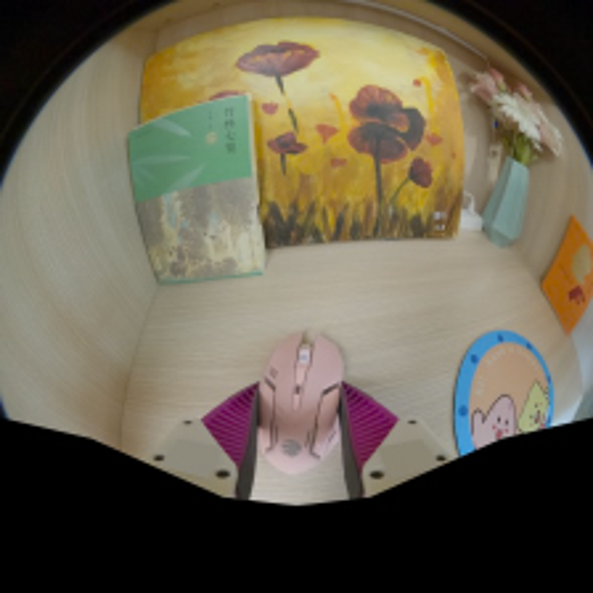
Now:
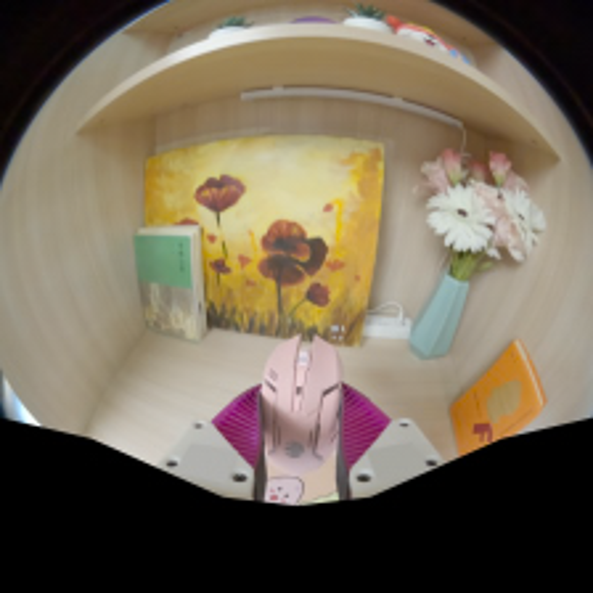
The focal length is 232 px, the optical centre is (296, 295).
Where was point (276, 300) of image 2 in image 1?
[375, 182]
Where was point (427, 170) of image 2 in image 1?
[480, 78]
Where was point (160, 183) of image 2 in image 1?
[172, 69]
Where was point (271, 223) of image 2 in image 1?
[360, 88]
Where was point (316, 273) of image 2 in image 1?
[417, 148]
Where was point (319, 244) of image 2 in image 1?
[416, 115]
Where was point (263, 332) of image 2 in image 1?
[356, 235]
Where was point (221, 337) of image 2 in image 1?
[294, 257]
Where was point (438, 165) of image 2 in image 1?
[488, 76]
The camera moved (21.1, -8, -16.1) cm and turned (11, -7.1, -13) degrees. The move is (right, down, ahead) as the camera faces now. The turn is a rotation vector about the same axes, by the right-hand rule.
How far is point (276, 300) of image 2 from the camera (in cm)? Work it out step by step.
Match in image 1: (375, 182)
Lens distortion: too large to triangulate
Estimated depth ≈ 45.0 cm
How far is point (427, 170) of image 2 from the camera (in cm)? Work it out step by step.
Match in image 1: (480, 78)
Lens distortion: too large to triangulate
Estimated depth ≈ 29.0 cm
